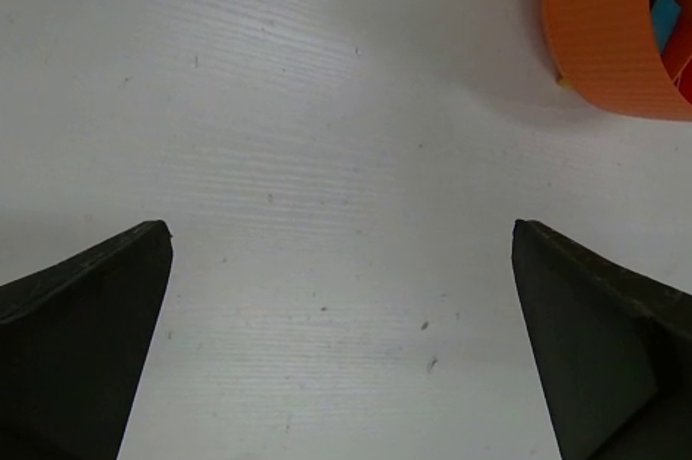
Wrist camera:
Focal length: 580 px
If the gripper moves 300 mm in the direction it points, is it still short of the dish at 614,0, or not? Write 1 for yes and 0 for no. 0
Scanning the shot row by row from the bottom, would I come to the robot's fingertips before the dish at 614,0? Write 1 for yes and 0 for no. 1.
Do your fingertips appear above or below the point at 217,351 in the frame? Above.
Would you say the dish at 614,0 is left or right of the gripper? Right.
